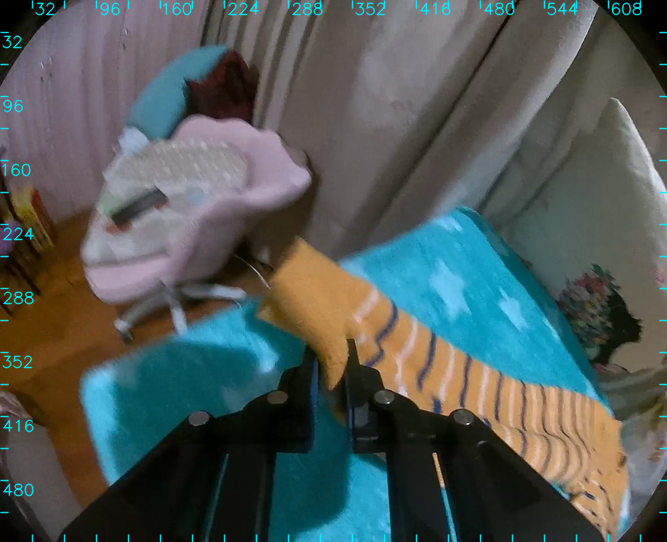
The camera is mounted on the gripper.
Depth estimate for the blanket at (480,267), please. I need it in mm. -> About 269mm
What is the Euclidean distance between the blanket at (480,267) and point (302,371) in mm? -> About 264mm
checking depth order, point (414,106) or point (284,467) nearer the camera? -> Point (284,467)
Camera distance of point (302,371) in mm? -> About 93mm
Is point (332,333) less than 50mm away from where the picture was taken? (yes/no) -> No
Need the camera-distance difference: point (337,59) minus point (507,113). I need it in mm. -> About 147mm
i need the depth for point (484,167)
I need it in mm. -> About 267mm
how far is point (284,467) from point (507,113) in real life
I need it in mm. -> About 399mm
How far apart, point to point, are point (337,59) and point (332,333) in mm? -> About 498mm
